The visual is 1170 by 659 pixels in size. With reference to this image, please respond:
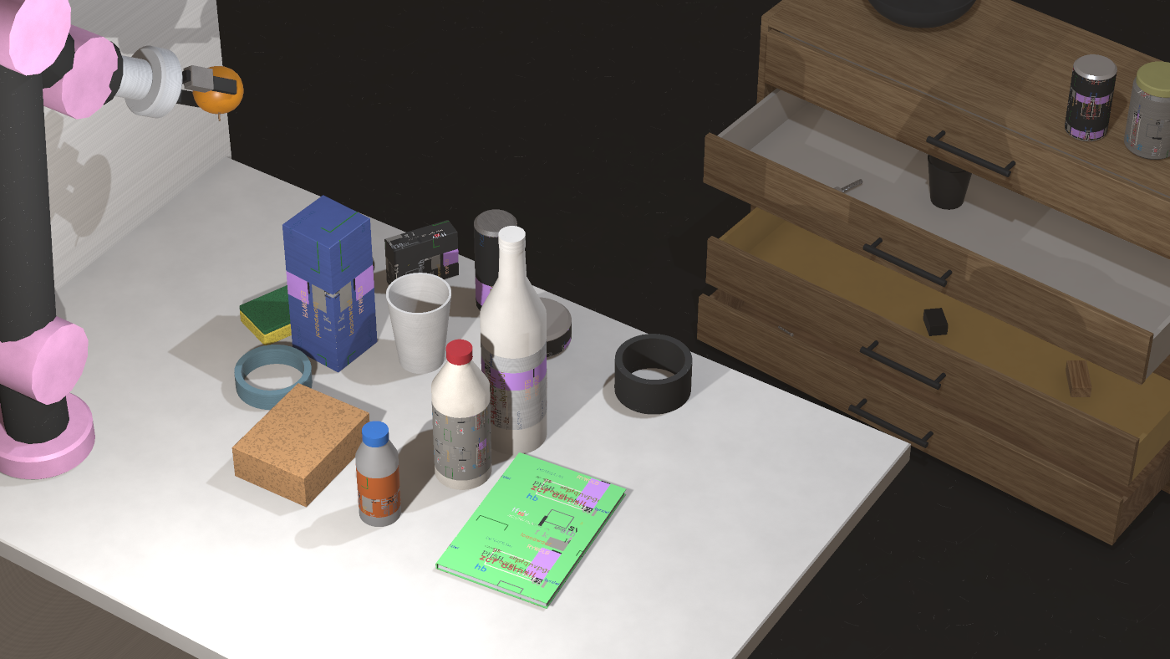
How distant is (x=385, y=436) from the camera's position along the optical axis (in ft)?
9.99

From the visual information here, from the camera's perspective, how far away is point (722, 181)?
4454mm

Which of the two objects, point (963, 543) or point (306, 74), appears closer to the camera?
point (963, 543)

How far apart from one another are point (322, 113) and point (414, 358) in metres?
2.01

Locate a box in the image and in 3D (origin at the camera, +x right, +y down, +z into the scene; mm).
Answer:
(300, 445), at (-329, 134, 3151)

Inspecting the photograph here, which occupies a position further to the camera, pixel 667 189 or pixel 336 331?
pixel 667 189

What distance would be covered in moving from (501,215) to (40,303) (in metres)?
0.59

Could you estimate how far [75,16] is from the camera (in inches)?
128.63

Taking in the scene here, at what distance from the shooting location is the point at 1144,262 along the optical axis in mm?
4328

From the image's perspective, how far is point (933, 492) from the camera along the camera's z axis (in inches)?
174.67

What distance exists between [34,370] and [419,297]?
49.7cm

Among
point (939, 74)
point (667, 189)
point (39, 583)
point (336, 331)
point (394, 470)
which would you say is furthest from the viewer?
point (667, 189)

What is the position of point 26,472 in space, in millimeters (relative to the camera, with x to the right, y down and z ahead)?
(-648, 166, 3161)

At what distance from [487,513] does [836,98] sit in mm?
1526

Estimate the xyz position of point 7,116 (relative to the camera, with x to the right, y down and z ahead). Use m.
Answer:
(-0.615, -0.227, 2.904)

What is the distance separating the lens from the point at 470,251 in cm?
491.0

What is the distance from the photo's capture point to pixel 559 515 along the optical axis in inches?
122.75

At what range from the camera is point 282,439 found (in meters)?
3.16
